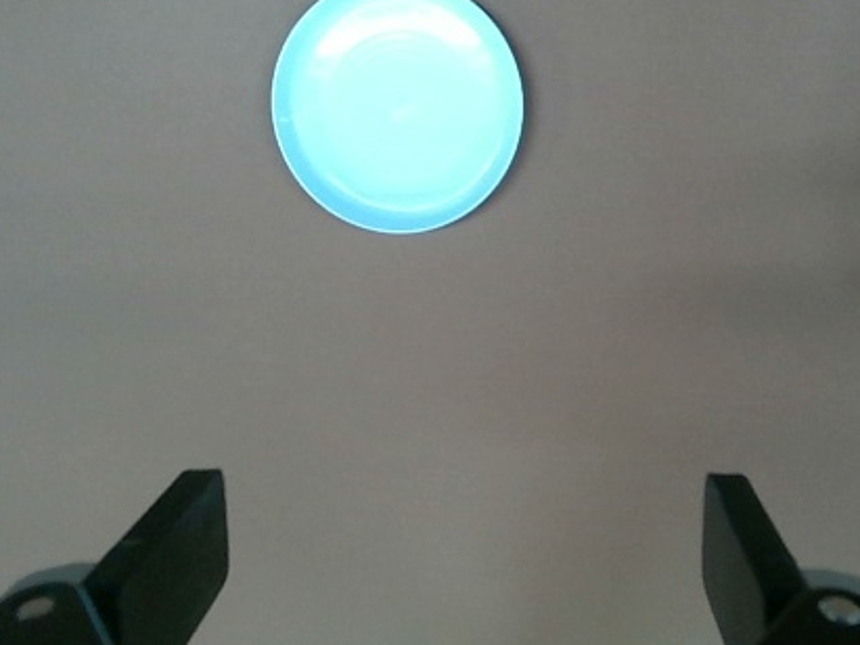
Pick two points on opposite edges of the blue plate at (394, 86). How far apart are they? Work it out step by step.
Actual span ≈ 18.4 cm
Edges: (273, 103), (522, 103)
Span in pixels = 522 − 273 = 249 px
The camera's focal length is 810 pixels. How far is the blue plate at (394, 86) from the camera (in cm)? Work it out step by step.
Depth = focal length × actual span ÷ span in pixels = 810 × 18.4 ÷ 249 = 59.9 cm
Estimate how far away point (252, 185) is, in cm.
62.6
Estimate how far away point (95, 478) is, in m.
0.68
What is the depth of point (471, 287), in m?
0.62
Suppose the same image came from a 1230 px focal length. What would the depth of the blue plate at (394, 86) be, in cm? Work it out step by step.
Depth = focal length × actual span ÷ span in pixels = 1230 × 18.4 ÷ 249 = 90.9 cm
